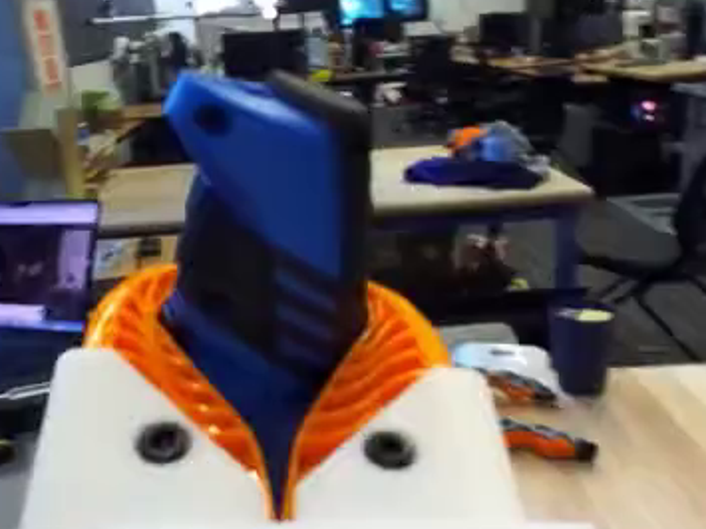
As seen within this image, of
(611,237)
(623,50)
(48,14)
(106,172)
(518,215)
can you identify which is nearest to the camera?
(518,215)

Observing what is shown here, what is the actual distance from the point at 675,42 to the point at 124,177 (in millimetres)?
3914

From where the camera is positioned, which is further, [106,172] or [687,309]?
[687,309]

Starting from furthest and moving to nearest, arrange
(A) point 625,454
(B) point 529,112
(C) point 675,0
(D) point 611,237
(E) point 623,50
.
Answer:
(B) point 529,112, (E) point 623,50, (C) point 675,0, (D) point 611,237, (A) point 625,454

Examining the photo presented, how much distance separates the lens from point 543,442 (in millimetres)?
788

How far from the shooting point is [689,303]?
11.262 feet

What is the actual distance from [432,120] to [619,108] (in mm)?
1488

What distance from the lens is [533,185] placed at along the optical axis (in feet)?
7.999

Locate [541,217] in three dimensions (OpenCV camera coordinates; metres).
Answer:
(0.582, -0.147, 2.364)

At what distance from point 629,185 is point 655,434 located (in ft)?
15.025

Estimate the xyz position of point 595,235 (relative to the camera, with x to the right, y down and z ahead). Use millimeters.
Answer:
(1208, -147, 3845)

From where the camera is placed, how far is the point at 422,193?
237.9cm

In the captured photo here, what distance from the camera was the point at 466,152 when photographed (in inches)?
101.01

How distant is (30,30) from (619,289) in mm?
2778

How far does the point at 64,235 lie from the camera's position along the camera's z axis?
42.41 inches

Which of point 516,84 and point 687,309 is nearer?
point 687,309

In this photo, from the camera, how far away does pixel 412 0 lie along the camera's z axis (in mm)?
6430

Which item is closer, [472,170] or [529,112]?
[472,170]

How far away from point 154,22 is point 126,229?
13.375 feet

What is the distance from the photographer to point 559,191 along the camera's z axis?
235.9 cm

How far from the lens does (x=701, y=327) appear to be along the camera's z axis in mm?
3198

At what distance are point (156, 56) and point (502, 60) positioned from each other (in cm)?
299.2

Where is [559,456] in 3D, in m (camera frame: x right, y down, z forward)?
(0.211, 0.199, 0.788)
